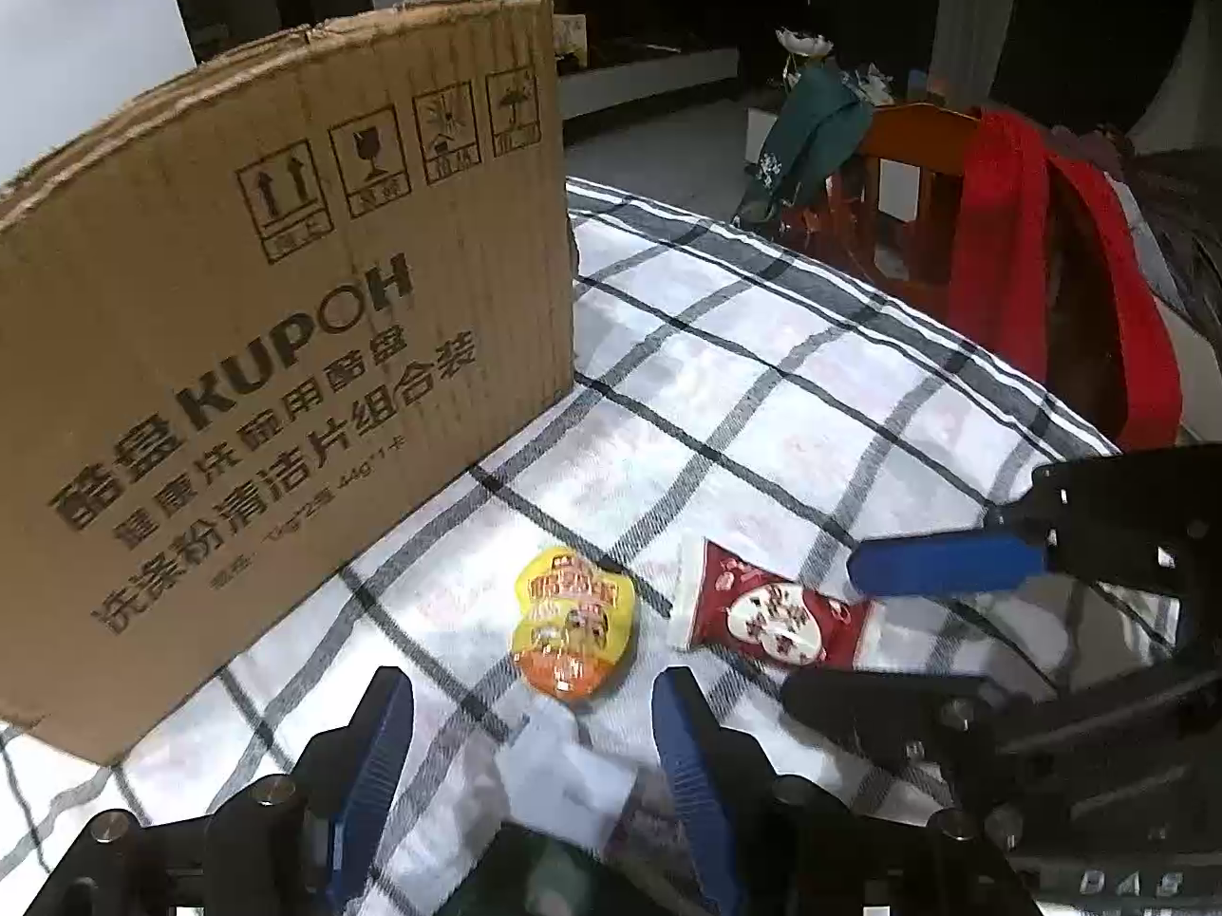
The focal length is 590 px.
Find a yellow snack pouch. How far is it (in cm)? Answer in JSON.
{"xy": [573, 627], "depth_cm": 15.5}
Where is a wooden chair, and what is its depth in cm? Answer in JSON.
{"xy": [919, 172], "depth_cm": 35.9}
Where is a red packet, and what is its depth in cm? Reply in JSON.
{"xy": [767, 618], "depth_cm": 14.8}
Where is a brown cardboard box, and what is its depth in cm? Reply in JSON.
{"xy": [188, 362], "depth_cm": 10.5}
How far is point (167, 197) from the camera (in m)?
0.080
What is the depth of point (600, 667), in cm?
15.0
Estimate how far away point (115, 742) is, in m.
0.149
